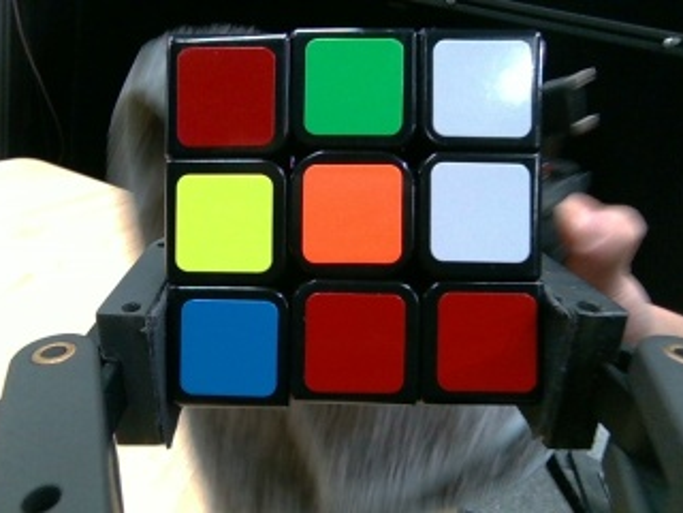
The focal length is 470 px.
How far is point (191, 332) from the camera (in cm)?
8.1
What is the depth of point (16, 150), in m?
1.394
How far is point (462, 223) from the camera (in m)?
0.078
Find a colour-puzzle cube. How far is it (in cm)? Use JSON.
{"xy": [353, 182], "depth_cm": 7.8}
